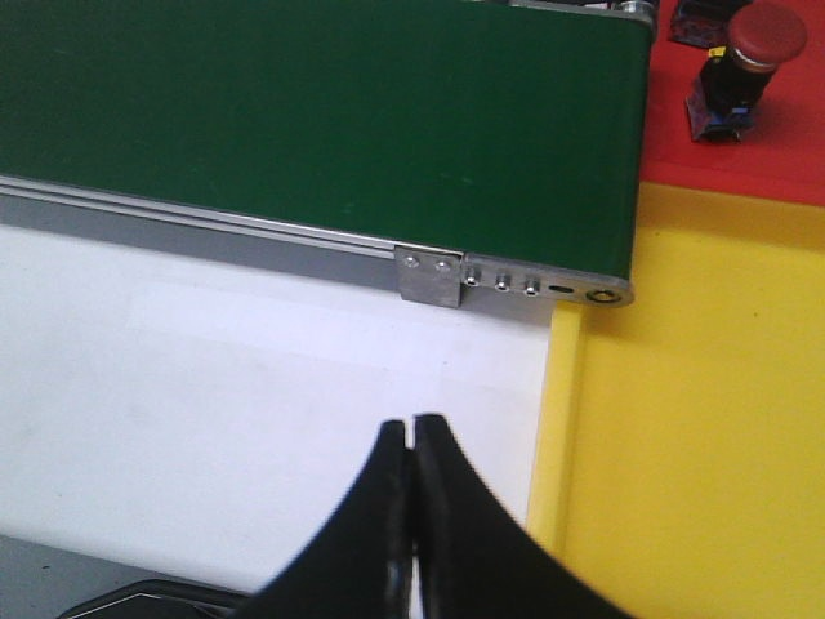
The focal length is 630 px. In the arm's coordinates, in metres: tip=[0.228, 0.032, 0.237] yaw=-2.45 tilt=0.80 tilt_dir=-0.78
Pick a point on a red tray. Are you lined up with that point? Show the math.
Red tray: pixel (793, 148)
Going straight down, the gripper lands at: (466, 542)
Gap right in the picture ≈ 0.207 m
Gap up in the picture ≈ 0.209 m
Picture right, in the arm's axes = (cos(yaw), sin(yaw)) = (cos(-2.45), sin(-2.45)) = (-0.770, -0.638)
Picture up, in the arm's axes = (-sin(yaw), cos(yaw)) = (0.638, -0.770)
Move = gap right · picture right + gap up · picture up = 0.207 · (-0.770, -0.638) + 0.209 · (0.638, -0.770) = (-0.026, -0.293) m
Goal = tip + move = (0.228, 0.032) + (-0.026, -0.293) = (0.202, -0.261) m
Distance to move = √((-0.026)² + (-0.293)²) = 0.294 m
Lined up (within 0.02 m)? 0.294 ≥ 0.02, so no
